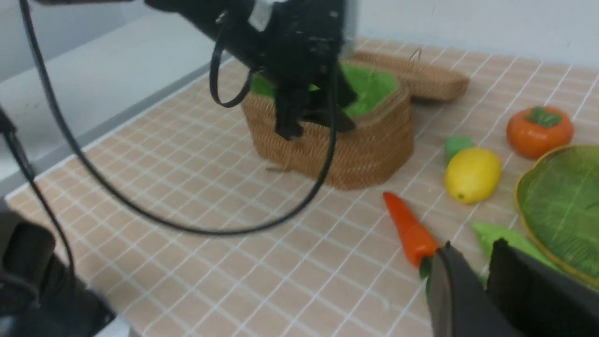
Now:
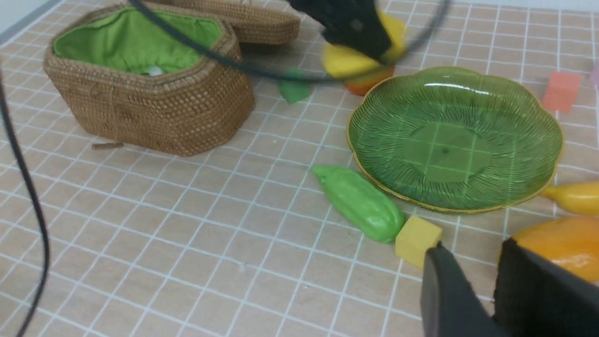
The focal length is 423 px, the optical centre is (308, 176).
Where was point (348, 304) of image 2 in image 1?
out of view
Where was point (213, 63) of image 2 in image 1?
[385, 112]
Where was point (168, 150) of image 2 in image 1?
[328, 182]
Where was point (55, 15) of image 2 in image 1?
hidden
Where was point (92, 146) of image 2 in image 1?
[266, 168]
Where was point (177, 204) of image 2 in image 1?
[329, 232]
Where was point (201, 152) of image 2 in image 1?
[357, 189]
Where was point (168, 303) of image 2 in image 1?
[313, 321]
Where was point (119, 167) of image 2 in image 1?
[283, 190]
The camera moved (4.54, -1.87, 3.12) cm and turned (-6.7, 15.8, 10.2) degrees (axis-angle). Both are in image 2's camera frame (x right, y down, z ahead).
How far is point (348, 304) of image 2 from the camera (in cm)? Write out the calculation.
In image 1: out of view, so can't triangulate
Depth: about 42.8 cm
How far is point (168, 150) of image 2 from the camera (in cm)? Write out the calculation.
In image 1: (328, 182)
Lens distortion: small
With the camera's turn undone = (328, 182) rotated by (6.7, -15.8, -10.2) degrees = (206, 139)
Shift in x = 206 - 168 = 38 px
Pixels from centre = 206 - 308 = -102 px
Depth = (focal length * move right - pixels from centre * move ahead) / shift = (423 * 4.54 - (-102) * 3.12) / 38 = (1920.42 - (-318.24)) / 38 = 2238.66 / 38 = 58.9 cm
